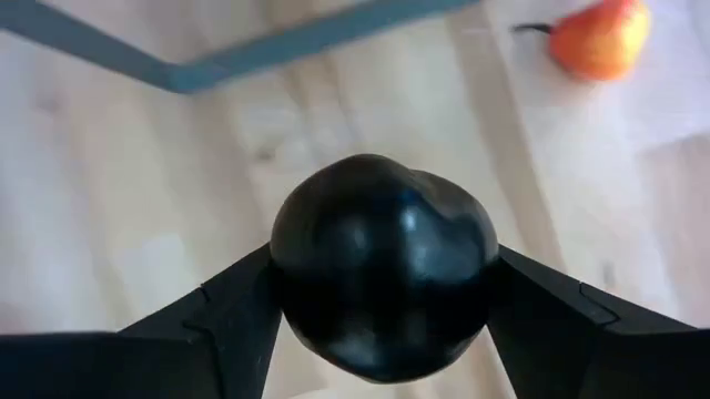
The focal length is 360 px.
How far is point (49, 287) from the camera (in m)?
0.196
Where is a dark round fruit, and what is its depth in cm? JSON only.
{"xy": [385, 243], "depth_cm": 7.6}
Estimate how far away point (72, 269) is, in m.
0.194
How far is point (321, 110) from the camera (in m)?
0.177
